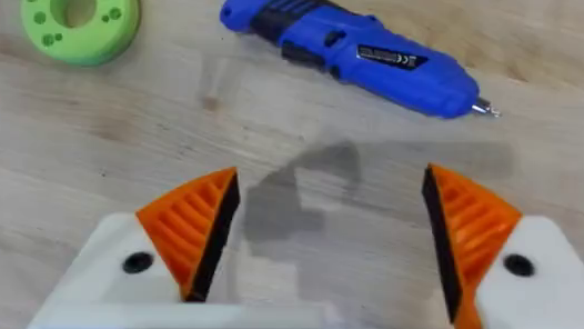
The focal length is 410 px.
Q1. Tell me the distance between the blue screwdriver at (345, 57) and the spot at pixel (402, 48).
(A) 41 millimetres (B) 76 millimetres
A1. (A) 41 millimetres

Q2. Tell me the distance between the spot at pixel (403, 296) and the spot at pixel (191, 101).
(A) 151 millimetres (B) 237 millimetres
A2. (B) 237 millimetres

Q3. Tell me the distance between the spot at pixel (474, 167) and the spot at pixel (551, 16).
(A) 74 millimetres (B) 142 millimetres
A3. (B) 142 millimetres

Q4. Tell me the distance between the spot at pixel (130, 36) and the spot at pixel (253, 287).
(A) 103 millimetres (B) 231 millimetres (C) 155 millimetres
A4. (B) 231 millimetres

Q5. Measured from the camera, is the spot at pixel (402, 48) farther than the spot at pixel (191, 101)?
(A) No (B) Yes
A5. (A) No

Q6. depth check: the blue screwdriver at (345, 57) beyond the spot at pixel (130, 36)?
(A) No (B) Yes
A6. (A) No

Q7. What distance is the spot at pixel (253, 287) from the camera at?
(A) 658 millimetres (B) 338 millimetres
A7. (B) 338 millimetres

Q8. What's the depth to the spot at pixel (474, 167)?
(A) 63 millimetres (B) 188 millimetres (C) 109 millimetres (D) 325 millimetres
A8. (D) 325 millimetres

